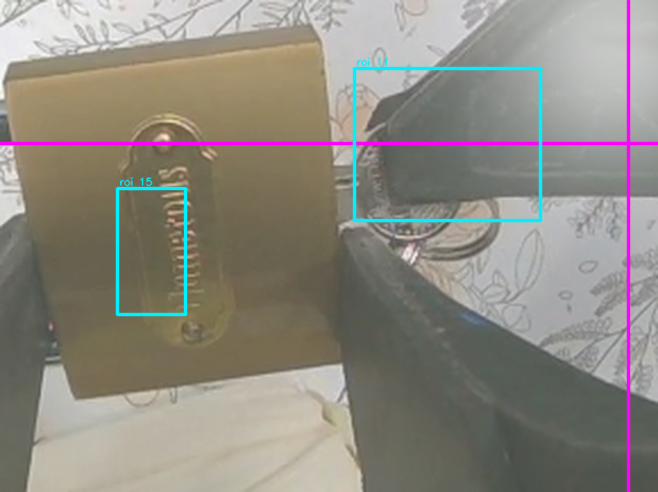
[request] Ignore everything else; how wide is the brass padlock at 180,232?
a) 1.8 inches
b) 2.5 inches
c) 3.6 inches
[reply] a
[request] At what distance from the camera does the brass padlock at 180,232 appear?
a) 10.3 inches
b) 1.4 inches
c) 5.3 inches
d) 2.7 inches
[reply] c
